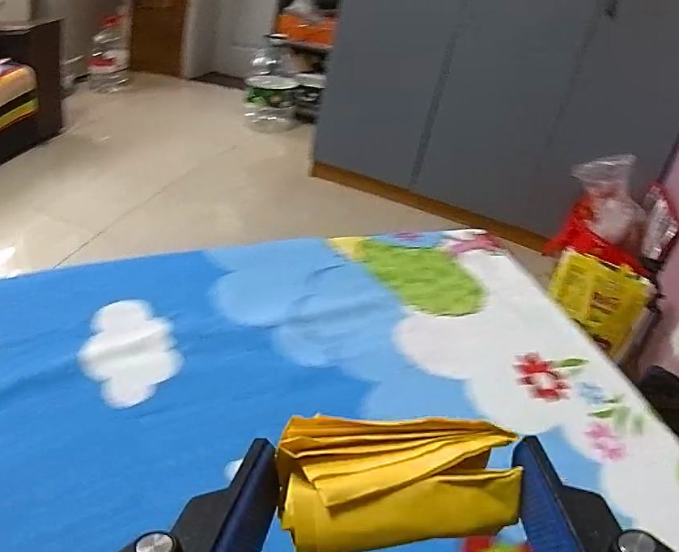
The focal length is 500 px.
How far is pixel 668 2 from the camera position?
110.5cm

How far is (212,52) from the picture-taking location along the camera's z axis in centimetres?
295.3

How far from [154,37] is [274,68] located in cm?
124.2

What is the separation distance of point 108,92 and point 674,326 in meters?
2.888

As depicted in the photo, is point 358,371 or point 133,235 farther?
point 133,235

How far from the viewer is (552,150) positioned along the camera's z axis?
1.511 metres

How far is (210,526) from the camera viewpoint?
0.082 metres

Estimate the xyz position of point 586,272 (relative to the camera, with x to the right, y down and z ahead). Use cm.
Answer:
(58.5, -1.8, 108.6)

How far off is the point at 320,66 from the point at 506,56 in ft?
3.574

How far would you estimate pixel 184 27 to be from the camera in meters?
2.705

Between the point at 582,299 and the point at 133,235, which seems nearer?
the point at 582,299

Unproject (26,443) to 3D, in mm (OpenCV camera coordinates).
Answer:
(-174, 84, 222)

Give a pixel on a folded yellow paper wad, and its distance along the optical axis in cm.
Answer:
(396, 494), 9.8 cm

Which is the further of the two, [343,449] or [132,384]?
[132,384]

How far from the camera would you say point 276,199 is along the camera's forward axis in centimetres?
173.1

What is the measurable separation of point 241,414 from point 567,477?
19.2cm

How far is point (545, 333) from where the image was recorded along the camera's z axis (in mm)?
357

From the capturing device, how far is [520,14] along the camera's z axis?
1320mm
